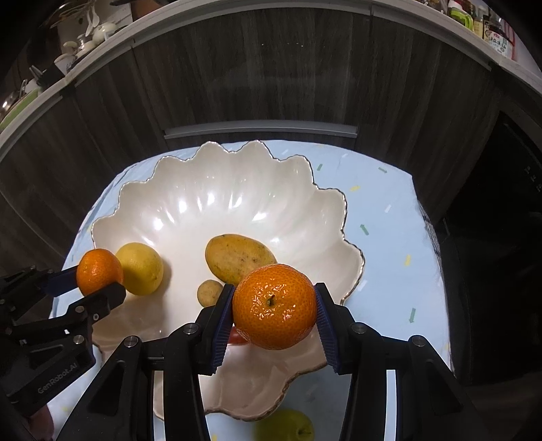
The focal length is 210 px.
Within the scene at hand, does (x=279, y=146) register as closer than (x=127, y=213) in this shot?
No

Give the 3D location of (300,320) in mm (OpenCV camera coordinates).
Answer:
(12, 41, 93)

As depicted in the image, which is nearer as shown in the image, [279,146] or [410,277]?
[410,277]

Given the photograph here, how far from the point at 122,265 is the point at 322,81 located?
0.51m

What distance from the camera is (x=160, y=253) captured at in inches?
8.98

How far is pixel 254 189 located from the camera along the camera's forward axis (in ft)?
0.78

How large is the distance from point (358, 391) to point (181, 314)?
0.617 feet

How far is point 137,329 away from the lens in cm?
17.0

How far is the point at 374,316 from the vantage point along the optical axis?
0.17 metres

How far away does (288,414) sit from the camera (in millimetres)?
113

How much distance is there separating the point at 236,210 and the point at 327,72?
1.276 feet

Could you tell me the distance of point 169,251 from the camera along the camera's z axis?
22.8cm

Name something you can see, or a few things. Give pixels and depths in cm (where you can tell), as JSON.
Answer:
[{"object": "green apple", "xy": [288, 426]}, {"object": "tablecloth", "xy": [390, 237], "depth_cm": 21.9}, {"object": "bowl", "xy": [220, 190], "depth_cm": 24.7}]

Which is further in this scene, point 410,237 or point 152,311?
point 410,237

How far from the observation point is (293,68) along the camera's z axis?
0.36 meters

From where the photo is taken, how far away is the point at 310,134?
1.658 ft

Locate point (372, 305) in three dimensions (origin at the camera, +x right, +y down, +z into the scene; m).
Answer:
(0.097, 0.070, 0.181)

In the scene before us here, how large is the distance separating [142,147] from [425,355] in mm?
836
